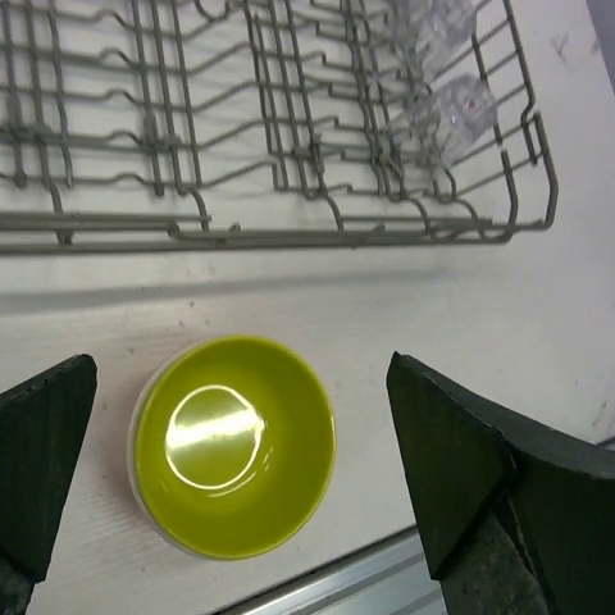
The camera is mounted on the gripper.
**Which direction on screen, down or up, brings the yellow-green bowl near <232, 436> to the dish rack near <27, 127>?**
up

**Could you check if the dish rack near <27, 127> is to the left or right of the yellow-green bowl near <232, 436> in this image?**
left

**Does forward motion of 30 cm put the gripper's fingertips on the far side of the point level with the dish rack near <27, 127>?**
yes

